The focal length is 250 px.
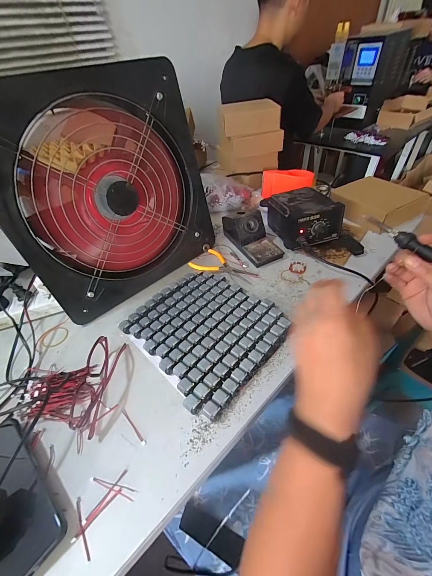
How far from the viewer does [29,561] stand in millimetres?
243

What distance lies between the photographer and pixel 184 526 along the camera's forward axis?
349 mm

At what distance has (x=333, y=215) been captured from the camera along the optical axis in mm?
521

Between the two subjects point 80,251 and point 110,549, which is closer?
point 110,549

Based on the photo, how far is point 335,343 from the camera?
22.6 cm

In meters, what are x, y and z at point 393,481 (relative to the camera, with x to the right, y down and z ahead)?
(0.161, 0.175, 0.225)

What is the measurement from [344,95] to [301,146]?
38.0cm

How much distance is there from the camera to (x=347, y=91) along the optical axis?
1.226 meters

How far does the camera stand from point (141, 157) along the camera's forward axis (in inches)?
16.58

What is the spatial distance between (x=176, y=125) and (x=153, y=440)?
508 millimetres

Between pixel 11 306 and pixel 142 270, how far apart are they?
25.2 cm

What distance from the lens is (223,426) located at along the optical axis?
12.60 inches

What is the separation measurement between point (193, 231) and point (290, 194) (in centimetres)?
24.6

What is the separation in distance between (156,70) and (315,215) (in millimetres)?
375

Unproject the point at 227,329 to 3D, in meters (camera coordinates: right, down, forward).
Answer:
(0.019, 0.069, 0.411)

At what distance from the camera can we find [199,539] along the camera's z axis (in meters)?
0.338

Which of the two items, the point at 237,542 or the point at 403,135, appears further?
the point at 403,135

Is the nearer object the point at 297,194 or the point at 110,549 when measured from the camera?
the point at 110,549

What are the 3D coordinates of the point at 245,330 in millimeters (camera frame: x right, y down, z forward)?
(48, 69, 408)

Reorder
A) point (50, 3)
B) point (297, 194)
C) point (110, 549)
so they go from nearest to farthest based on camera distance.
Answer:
point (110, 549)
point (297, 194)
point (50, 3)

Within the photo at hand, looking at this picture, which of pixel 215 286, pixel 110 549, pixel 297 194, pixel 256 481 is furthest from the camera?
pixel 297 194

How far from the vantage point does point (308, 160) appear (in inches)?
68.78

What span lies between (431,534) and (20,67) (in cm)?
134.5
